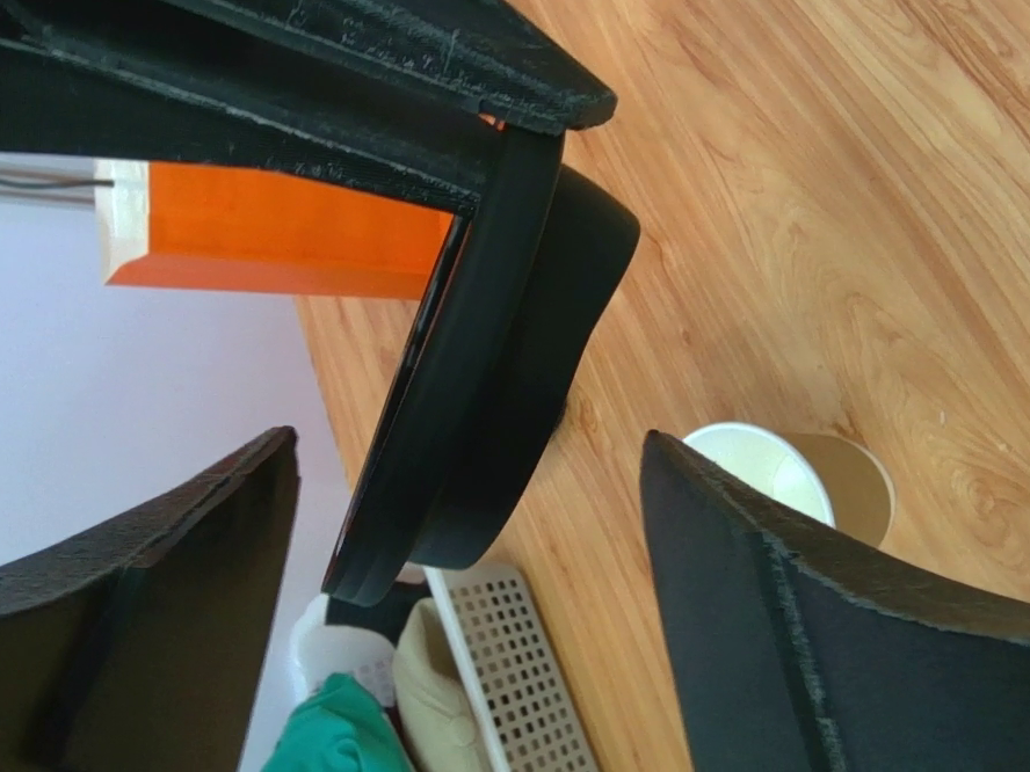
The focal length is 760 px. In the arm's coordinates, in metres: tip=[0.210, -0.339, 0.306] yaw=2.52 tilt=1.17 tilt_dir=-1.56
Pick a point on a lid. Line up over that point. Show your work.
Lid: pixel (487, 372)
Going straight down, the gripper lands at: (1027, 397)
Error right in the picture ≈ 0.045 m (measured in the arm's xy plane; from this camera angle, the point appears left of the landing spot)
Error up in the picture ≈ 0.020 m
Picture right, in the arm's axes = (cos(yaw), sin(yaw)) = (cos(2.52), sin(2.52)) = (-0.813, 0.582)
Picture up, in the arm's axes = (-sin(yaw), cos(yaw)) = (-0.582, -0.813)
Move = error right · picture right + error up · picture up = 0.045 · (-0.813, 0.582) + 0.020 · (-0.582, -0.813) = (-0.048, 0.010) m
Goal = tip + move = (0.210, -0.339) + (-0.048, 0.010) = (0.162, -0.329) m
Length of the move = √((-0.048)² + 0.010²) = 0.049 m
Lined up already (within 0.02 m)? 0.049 ≥ 0.02, so no
